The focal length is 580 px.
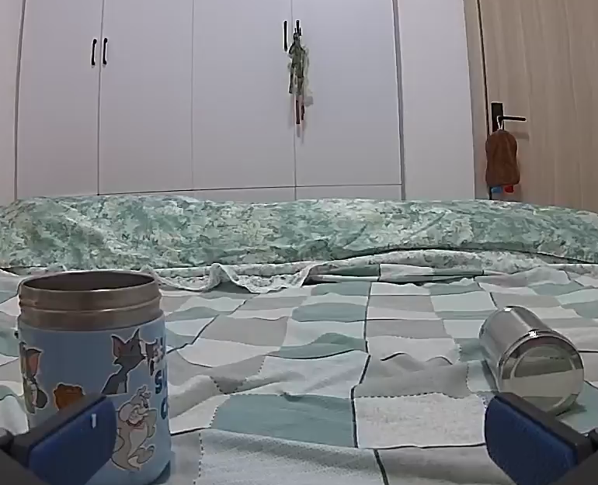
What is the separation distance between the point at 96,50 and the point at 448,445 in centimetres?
251.5

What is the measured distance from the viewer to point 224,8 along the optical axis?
2.369 m

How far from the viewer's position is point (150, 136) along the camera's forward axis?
2.419 m

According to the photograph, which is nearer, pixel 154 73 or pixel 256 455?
pixel 256 455

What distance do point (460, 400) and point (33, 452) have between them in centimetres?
37.5

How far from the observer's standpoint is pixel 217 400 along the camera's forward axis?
0.447m

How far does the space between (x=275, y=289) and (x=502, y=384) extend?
27.32 inches

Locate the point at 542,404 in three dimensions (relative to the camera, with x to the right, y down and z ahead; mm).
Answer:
(173, 115, 376)

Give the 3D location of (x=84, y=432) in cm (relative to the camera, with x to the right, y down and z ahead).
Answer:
(-4.7, 4.1, 11.6)

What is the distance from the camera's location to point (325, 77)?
235.4 centimetres

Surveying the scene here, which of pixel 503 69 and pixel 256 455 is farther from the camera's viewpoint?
pixel 503 69

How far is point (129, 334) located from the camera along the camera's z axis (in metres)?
0.280

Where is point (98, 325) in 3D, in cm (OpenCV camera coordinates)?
(-9.9, 4.0, 27.2)

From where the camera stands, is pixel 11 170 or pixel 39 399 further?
pixel 11 170

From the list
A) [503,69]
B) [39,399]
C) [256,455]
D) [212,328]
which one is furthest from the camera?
[503,69]

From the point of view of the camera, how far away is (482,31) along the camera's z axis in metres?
2.303

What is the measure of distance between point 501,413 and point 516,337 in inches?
11.99

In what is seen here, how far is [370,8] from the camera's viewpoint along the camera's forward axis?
7.640ft

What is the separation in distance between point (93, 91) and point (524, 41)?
1.913 m

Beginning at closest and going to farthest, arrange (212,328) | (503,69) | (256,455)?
(256,455), (212,328), (503,69)

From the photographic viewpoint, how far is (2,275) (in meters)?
1.111

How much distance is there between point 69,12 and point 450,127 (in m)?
1.805

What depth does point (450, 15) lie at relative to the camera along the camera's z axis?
2.308 metres
